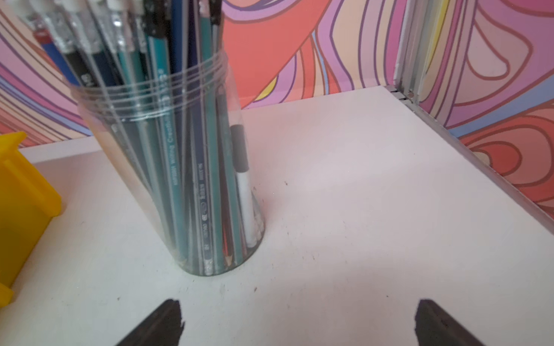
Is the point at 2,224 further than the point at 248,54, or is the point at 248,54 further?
the point at 248,54

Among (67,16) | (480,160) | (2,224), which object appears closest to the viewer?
(67,16)

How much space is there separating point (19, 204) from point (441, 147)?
0.430 metres

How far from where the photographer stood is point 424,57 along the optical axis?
405mm

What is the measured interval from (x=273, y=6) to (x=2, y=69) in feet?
1.277

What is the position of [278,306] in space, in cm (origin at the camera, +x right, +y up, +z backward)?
(0.2, -9.1, -18.6)

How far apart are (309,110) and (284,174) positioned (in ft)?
0.465

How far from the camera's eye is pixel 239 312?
7.37 inches

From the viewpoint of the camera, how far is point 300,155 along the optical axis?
31.2 cm

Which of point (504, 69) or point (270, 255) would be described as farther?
point (504, 69)

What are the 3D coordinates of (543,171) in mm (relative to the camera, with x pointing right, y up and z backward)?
(290, 2, -255)

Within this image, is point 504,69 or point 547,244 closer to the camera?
point 547,244

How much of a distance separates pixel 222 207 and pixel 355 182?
151 mm

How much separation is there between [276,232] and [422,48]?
0.380 metres

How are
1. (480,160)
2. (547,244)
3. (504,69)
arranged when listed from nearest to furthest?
(547,244) < (504,69) < (480,160)

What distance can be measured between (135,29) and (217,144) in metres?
0.064

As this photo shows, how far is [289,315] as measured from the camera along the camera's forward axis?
18.0cm

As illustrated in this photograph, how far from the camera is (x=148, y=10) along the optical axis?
10.2 cm

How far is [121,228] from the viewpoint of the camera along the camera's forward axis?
10.30 inches

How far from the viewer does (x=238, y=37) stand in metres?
0.386

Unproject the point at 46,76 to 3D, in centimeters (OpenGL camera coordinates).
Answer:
(-33.5, 13.3, -39.5)

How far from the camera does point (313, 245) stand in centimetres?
21.8

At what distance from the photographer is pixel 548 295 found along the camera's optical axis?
0.538ft
